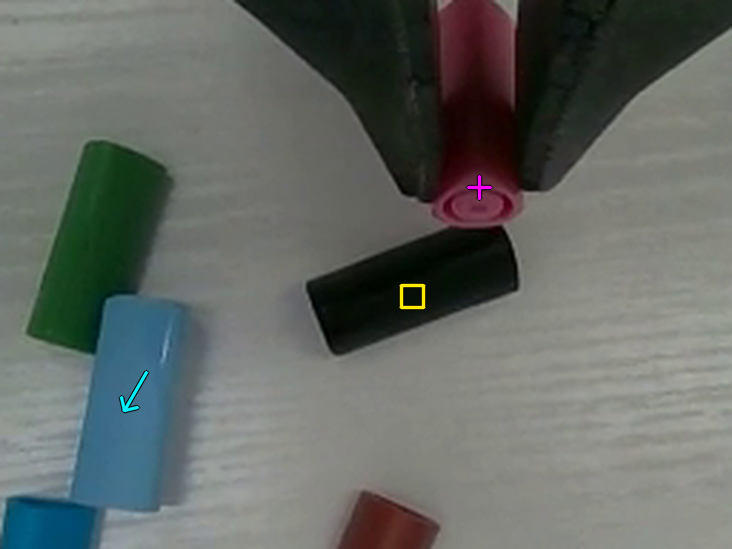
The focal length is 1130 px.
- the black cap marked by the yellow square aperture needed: 1.2 cm.
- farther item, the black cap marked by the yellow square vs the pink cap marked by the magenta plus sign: The black cap.
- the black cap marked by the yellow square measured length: 3.1 cm.
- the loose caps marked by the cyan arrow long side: 3.1 cm.
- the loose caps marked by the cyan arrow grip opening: 1.2 cm.
